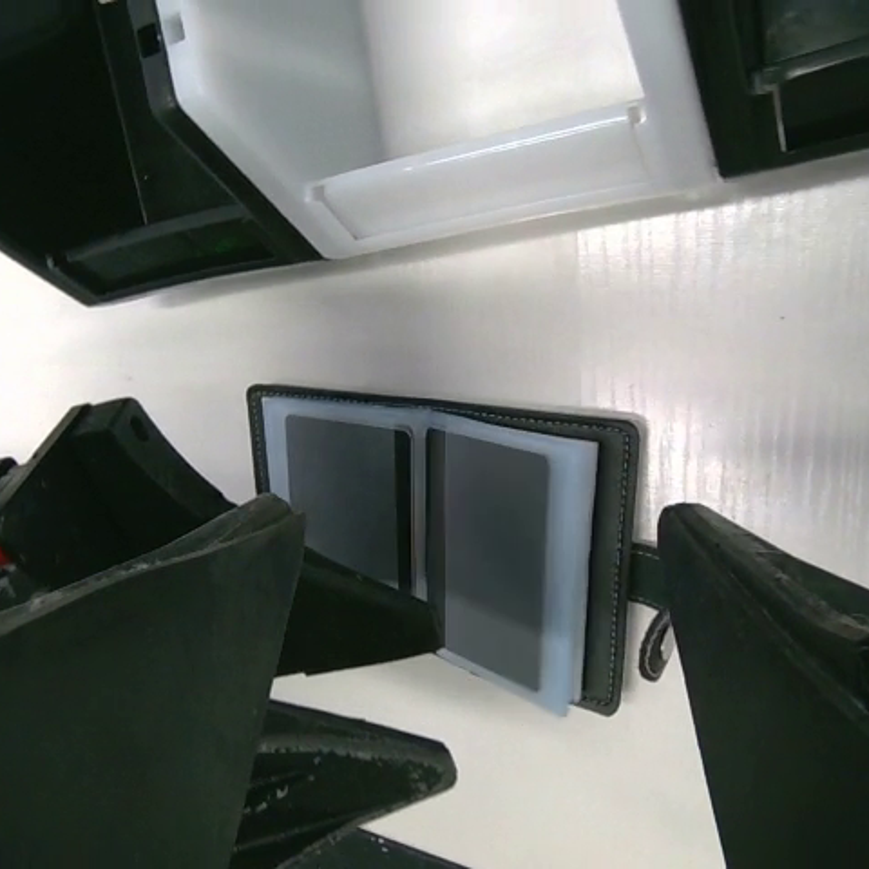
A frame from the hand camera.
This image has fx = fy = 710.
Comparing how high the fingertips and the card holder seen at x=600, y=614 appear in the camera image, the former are higher.
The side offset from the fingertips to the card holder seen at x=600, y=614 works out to 40 millimeters right.
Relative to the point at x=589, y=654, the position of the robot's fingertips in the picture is higher.
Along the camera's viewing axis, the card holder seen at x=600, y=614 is 245 millimeters out.
